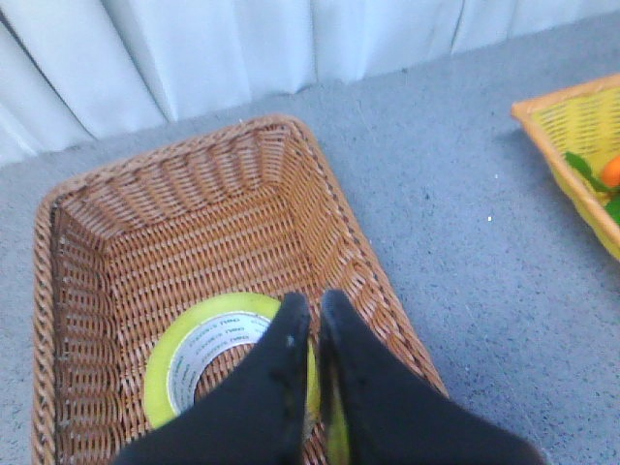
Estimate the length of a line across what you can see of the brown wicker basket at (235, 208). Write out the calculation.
Physical size ≈ 24.2 cm
Opposite edges: (34, 322), (372, 251)
Apparent size = √((372 - 34)² + (322 - 251)²) = 345 px
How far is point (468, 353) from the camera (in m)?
0.364
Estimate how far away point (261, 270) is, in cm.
40.7
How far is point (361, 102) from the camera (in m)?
0.544
